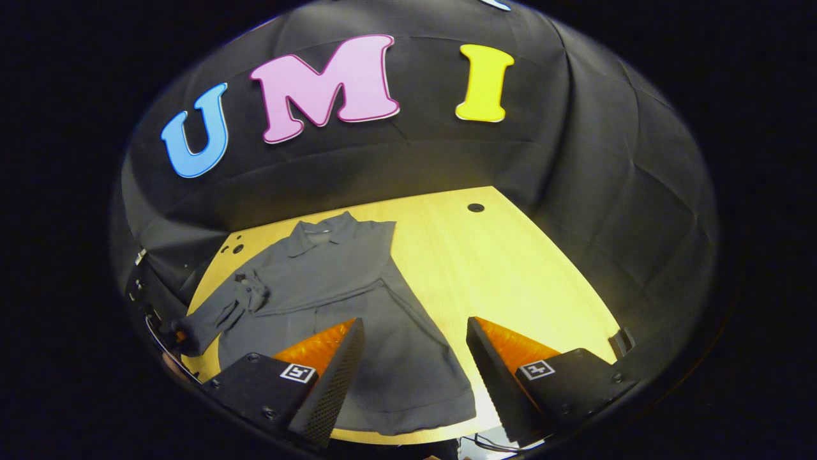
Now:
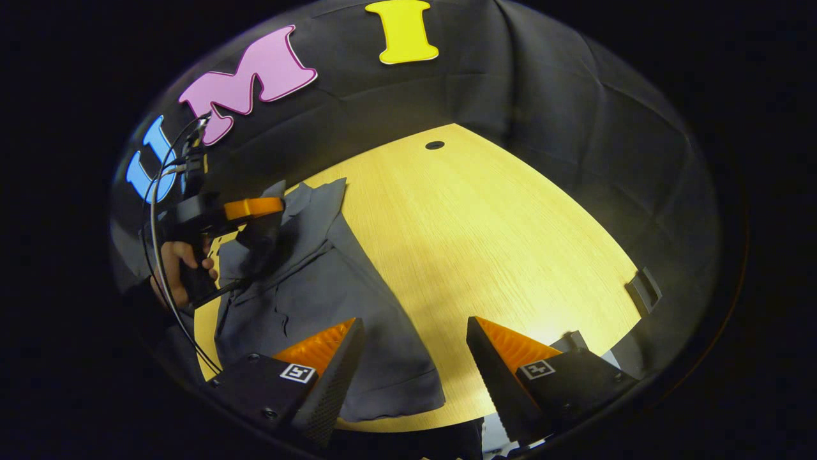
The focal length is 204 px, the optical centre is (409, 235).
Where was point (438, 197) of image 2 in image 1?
[479, 257]
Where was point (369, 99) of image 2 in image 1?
[431, 151]
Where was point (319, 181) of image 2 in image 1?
[363, 214]
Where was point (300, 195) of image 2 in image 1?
[346, 225]
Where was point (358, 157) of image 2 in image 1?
[403, 200]
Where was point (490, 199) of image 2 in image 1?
[519, 266]
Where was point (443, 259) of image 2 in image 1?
[481, 309]
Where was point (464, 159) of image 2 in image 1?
[500, 226]
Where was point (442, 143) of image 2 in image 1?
[482, 207]
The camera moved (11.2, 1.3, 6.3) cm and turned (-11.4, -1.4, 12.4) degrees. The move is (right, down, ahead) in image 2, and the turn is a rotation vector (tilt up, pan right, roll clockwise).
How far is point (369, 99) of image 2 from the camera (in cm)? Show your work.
In image 1: (431, 151)
Lens distortion: too large to triangulate
Estimated depth ≈ 42.8 cm
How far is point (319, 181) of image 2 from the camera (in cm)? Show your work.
In image 1: (363, 214)
Lens distortion: too large to triangulate
Estimated depth ≈ 57.5 cm
